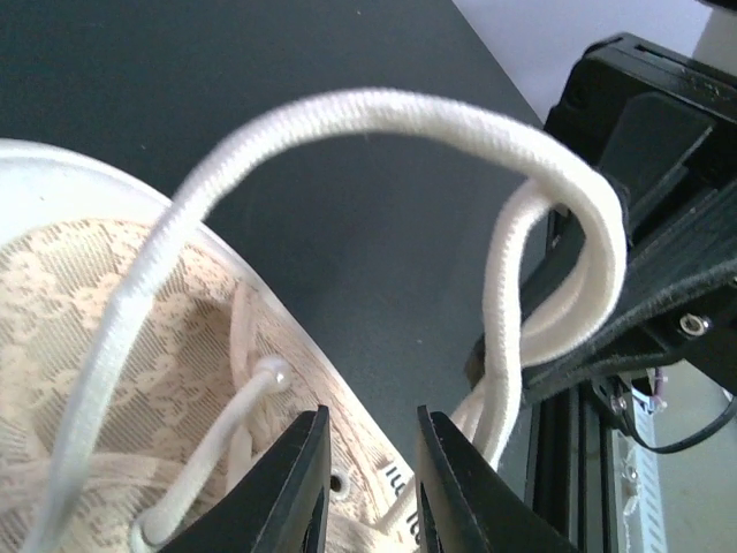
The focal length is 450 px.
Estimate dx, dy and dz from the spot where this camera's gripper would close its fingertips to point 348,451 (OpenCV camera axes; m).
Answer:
(-0.006, 0.013, 0.026)

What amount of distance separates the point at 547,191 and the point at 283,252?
0.151 m

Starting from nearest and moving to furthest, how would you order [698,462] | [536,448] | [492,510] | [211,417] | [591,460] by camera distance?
[492,510], [211,417], [536,448], [591,460], [698,462]

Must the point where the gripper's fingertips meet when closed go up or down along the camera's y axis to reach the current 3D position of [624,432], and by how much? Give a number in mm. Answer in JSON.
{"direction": "down", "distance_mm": 86}

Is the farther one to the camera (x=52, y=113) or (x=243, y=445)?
(x=52, y=113)

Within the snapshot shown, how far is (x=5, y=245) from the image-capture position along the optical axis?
0.277 ft

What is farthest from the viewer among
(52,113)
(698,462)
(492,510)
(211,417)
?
(698,462)

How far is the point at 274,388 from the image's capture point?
4.34 inches

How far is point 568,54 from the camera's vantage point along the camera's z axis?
0.554 meters

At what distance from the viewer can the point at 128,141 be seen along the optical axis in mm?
168

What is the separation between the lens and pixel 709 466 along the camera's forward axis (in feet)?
1.538

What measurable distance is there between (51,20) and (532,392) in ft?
0.675

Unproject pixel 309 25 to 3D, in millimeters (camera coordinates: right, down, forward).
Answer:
(-39, -162, 286)

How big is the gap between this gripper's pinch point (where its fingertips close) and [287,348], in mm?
41

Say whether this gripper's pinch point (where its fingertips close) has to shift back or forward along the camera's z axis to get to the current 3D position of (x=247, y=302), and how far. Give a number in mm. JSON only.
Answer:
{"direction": "forward", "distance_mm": 25}

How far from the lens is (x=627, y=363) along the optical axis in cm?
11.7

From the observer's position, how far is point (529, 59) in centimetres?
57.1

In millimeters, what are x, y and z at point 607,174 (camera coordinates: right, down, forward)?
(54, -24, 102)

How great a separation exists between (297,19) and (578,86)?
21.6cm

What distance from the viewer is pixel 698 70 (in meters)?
0.117

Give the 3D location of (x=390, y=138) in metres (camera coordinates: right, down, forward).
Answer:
(0.014, -0.093, 0.299)

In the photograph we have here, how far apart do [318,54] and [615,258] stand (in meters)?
0.265

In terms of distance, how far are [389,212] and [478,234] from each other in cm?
9.4

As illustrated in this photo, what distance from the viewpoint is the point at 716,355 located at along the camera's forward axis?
128mm

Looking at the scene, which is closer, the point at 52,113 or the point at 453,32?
the point at 52,113

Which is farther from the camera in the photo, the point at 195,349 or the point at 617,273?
the point at 195,349

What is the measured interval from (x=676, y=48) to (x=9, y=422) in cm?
67.2
